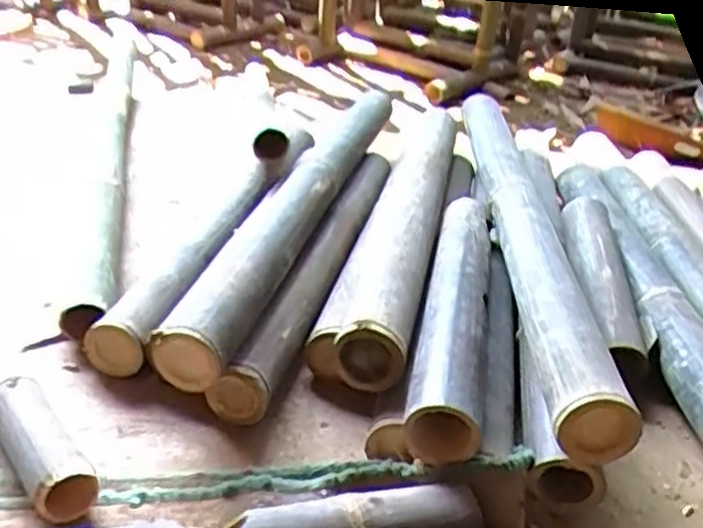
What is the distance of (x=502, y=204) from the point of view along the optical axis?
108.2cm

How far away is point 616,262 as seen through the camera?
1043mm

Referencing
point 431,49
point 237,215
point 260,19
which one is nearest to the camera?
point 237,215

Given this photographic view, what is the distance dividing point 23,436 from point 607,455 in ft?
1.875

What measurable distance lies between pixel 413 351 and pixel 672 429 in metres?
0.332

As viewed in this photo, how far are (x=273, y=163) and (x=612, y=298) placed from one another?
57.7 centimetres

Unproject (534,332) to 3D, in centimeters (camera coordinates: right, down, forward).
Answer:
(20.2, 7.5, 82.2)

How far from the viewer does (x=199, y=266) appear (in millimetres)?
1021

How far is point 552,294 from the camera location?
33.22 inches

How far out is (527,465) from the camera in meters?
0.728

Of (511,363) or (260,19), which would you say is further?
(260,19)

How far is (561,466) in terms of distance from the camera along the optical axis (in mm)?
732

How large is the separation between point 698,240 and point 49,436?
0.946 meters

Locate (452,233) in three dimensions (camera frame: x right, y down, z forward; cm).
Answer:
(13.9, -4.2, 102.6)

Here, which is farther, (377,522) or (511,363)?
(511,363)

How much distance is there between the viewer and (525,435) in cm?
80.3

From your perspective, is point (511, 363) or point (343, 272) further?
point (343, 272)

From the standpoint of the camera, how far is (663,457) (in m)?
0.842

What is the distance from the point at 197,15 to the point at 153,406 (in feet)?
6.742

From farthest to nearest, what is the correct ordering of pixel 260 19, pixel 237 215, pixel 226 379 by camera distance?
pixel 260 19
pixel 237 215
pixel 226 379

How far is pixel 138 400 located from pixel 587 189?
832 mm

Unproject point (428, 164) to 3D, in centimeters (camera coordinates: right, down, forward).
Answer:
(11.9, -15.3, 115.3)

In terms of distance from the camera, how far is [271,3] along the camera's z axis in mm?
2779
